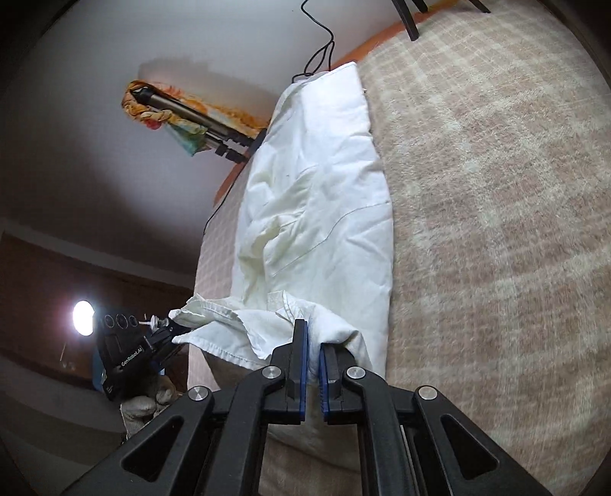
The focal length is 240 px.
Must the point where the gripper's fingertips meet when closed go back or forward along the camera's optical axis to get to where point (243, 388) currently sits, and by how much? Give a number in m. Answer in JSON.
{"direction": "back", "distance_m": 0.058}

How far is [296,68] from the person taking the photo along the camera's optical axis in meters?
0.32

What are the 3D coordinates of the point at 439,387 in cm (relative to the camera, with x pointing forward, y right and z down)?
(9.9, 7.1, 6.6)

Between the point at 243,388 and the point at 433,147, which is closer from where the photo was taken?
the point at 243,388

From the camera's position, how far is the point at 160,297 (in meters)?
1.45

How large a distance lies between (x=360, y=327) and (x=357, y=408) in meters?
0.07

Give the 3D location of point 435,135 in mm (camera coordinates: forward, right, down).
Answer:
(138, 97, -97)

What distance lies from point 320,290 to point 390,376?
0.08 metres

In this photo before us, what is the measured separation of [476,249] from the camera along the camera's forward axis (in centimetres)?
10.2

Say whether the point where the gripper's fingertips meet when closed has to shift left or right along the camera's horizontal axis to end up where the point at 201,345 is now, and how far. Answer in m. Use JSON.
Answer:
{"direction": "left", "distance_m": 0.079}

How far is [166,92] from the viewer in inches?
11.93

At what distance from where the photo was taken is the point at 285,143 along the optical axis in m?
0.29

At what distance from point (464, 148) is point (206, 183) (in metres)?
0.71

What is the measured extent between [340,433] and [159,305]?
169.7 centimetres

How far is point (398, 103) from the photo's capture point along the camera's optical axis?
0.561 ft

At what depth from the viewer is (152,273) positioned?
56.75 inches

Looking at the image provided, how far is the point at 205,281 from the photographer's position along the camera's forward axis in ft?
1.62

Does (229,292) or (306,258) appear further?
(229,292)

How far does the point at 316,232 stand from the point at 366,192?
48mm

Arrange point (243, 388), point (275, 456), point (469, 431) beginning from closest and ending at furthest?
point (469, 431) → point (243, 388) → point (275, 456)

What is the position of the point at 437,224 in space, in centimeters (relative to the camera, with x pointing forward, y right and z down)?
(12.3, 7.7, -2.4)

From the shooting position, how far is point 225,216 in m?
0.48

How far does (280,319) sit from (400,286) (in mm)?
75

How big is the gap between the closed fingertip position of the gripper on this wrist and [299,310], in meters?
0.01

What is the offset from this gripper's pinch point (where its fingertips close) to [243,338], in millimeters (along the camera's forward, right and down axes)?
(26, -45, 16)

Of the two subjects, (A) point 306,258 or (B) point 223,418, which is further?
(A) point 306,258

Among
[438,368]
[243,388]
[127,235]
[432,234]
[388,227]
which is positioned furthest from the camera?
[127,235]
